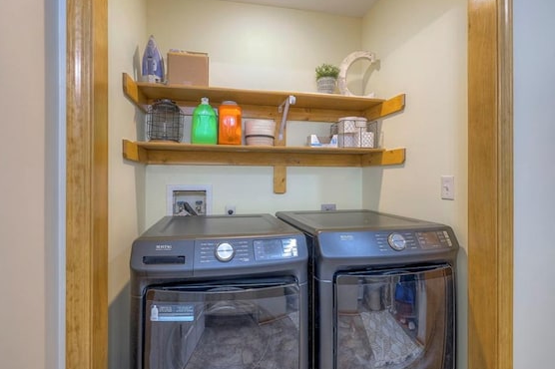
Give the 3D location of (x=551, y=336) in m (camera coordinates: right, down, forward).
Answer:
(1.11, 0.62, 1.15)

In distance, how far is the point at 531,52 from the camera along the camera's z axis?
1134 mm

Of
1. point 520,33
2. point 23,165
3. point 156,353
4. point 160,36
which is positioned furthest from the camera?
point 160,36

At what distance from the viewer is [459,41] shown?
129 cm

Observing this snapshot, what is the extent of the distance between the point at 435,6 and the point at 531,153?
86cm

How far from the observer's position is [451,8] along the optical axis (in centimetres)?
135

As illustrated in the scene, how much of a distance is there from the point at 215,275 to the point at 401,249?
2.43ft

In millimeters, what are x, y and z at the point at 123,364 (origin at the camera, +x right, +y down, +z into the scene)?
(-704, 821, 1211)

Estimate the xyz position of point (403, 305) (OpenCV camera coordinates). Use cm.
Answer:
(52, 50, 115)

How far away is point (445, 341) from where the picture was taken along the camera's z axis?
1186 millimetres

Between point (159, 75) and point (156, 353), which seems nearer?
point (156, 353)

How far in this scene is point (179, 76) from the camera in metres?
1.51

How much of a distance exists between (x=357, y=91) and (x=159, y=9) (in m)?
1.46

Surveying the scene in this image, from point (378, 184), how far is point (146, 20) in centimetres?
185

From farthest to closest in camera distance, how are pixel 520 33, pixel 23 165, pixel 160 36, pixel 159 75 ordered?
pixel 160 36 → pixel 159 75 → pixel 520 33 → pixel 23 165

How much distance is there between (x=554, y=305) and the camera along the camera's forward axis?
1.15 metres

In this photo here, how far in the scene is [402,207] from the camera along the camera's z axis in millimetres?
1644

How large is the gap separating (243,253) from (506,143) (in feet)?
3.51

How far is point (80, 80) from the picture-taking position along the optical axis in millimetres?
770

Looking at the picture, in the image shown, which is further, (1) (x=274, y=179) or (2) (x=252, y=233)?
(1) (x=274, y=179)

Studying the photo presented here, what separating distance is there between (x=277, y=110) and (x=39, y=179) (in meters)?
1.41

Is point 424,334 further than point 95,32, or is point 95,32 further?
point 424,334

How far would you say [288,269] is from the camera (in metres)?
1.01
